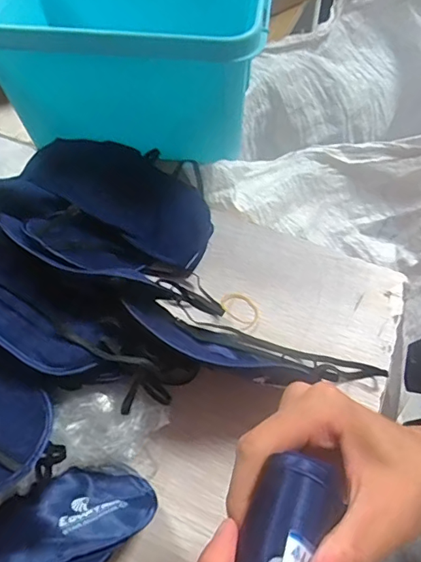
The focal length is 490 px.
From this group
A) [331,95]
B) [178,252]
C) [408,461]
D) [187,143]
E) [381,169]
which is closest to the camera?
[408,461]

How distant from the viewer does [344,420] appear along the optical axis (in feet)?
0.758

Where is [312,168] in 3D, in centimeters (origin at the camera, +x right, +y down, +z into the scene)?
(12.5, -13.8, 59.2)

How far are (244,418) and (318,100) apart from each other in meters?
0.485

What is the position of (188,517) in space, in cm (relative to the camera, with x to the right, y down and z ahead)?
(-1.6, 17.2, 37.2)

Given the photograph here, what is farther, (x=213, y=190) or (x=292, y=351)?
(x=213, y=190)

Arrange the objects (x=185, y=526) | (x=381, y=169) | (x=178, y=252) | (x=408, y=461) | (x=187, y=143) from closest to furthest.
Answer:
(x=408, y=461), (x=185, y=526), (x=178, y=252), (x=187, y=143), (x=381, y=169)

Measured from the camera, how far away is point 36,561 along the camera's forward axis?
0.316m

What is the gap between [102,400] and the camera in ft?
1.273

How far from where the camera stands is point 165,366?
0.415 metres

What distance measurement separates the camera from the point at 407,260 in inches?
25.90

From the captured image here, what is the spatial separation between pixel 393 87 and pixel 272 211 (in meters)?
0.385

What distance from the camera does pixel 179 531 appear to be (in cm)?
36.7

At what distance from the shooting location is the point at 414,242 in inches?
26.09

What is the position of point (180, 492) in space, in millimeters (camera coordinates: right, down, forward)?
(-22, 158, 380)

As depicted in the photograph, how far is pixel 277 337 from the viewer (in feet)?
1.439

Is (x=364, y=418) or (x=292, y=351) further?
(x=292, y=351)

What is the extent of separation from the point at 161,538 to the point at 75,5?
56.7cm

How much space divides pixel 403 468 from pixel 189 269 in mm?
281

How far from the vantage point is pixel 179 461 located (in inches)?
15.40

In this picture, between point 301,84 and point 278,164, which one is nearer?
point 278,164

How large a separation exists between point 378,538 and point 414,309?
23.77 inches

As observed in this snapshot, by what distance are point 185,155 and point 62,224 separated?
6.45 inches
